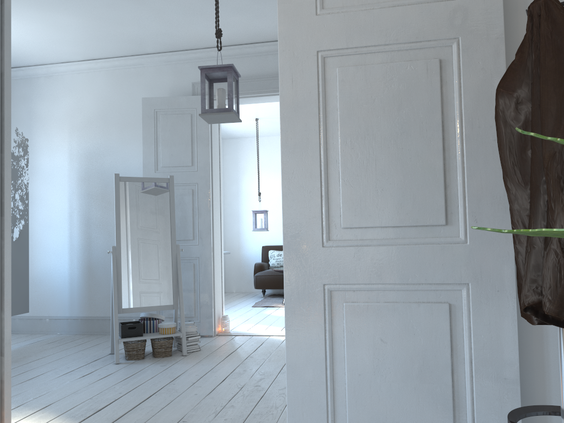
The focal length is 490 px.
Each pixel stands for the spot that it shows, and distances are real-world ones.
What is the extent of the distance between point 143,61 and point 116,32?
560 mm

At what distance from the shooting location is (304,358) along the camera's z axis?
148 centimetres

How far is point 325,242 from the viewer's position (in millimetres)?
1484

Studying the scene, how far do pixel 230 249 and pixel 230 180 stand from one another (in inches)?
49.6

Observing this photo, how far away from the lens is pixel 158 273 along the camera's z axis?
405 cm

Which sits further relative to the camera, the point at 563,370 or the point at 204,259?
the point at 204,259

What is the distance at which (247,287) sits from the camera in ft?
28.9

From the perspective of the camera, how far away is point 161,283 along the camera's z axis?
4.05m

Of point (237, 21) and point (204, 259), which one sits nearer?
point (237, 21)

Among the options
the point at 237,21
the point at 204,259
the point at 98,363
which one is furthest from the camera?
the point at 204,259

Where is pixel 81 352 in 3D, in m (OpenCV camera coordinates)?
(-1.70, 1.12, 4.14)

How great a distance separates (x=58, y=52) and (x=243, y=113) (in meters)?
2.94

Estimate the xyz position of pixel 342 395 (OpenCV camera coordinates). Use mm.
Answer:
(181, 523, 1463)

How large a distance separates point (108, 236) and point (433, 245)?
13.9 ft

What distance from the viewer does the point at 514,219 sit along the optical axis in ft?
3.64

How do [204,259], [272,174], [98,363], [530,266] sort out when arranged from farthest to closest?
[272,174], [204,259], [98,363], [530,266]

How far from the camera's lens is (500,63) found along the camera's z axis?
1407 mm

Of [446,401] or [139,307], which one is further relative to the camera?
[139,307]

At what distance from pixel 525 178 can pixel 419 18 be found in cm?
64

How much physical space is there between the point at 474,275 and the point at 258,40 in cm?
382

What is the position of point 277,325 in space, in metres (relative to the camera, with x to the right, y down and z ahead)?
(-0.04, 1.13, 5.24)

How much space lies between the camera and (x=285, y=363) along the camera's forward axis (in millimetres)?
3592

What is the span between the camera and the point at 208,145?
4755 mm
